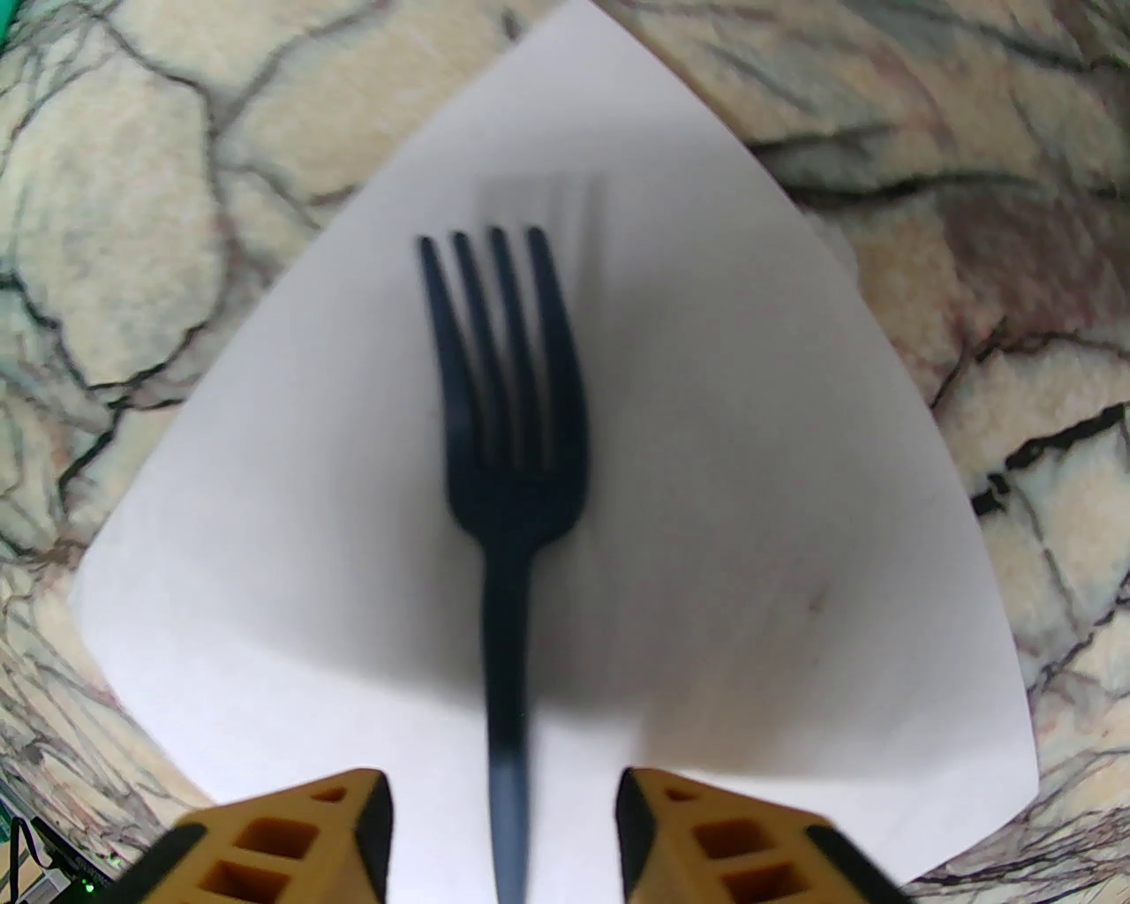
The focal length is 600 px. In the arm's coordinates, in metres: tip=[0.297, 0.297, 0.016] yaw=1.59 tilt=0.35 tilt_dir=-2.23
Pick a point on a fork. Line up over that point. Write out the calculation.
Fork: pixel (516, 450)
Spot straight below the gripper: (540, 711)
Error right in the picture ≈ -0.005 m
Error up in the picture ≈ 0.049 m
Picture right, in the arm's axes = (cos(yaw), sin(yaw)) = (cos(1.59), sin(1.59)) = (-0.019, 1.000)
Picture up, in the arm's axes = (-sin(yaw), cos(yaw)) = (-1.000, -0.019)
Move = error right × picture right + error up × picture up = -0.005 × (-0.019, 1.000) + 0.049 × (-1.000, -0.019) = (-0.049, -0.006) m
Goal = tip + move = (0.297, 0.297) + (-0.049, -0.006) = (0.248, 0.291) m
Distance to move = √((-0.049)² + (-0.006)²) = 0.049 m
Lined up before the move (within 0.02 m)? 0.049 ≥ 0.02, so no
